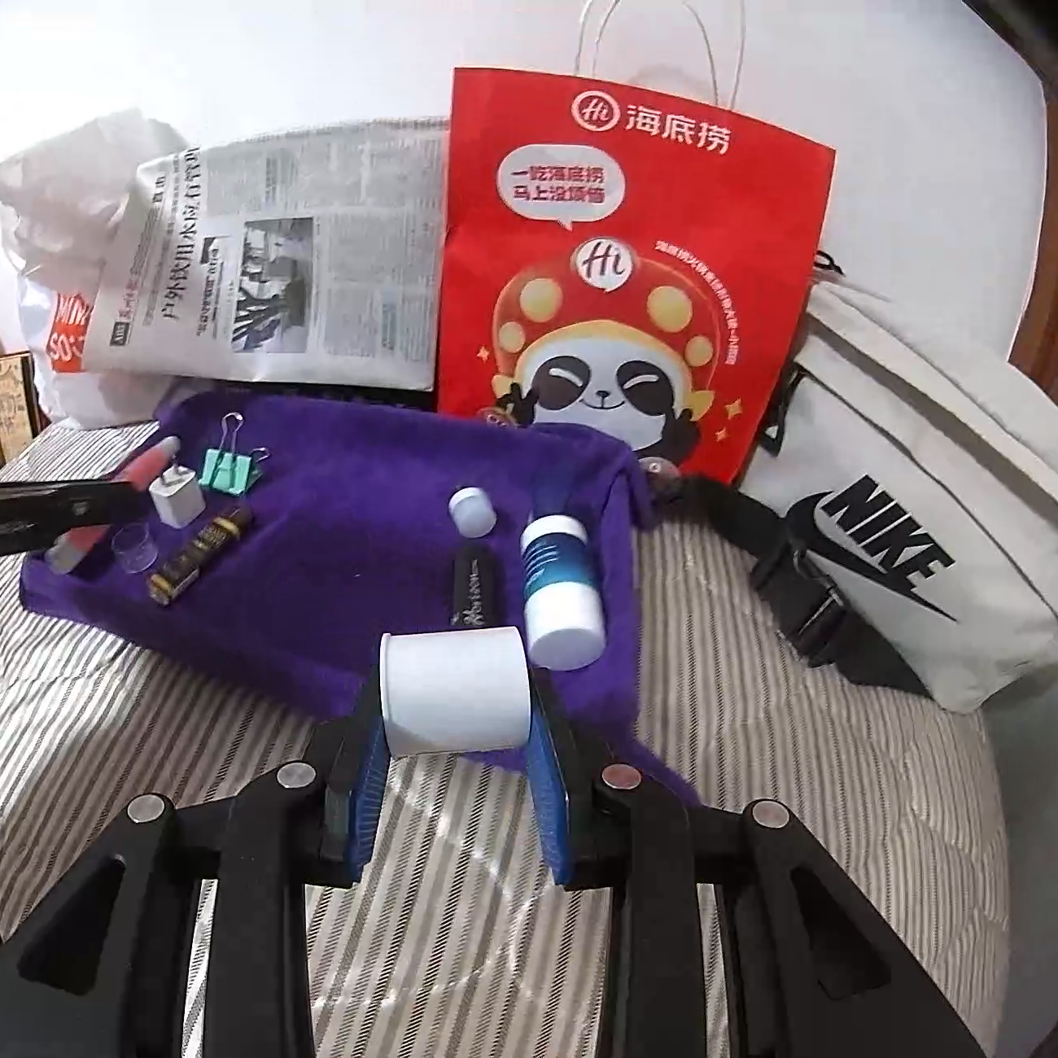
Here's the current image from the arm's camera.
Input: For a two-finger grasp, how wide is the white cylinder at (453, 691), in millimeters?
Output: 31 mm, roughly.
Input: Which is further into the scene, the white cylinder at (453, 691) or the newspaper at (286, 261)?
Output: That's the newspaper.
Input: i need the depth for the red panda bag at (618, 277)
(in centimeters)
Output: Around 26 cm.
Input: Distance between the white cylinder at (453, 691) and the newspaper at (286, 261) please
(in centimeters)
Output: About 33 cm.
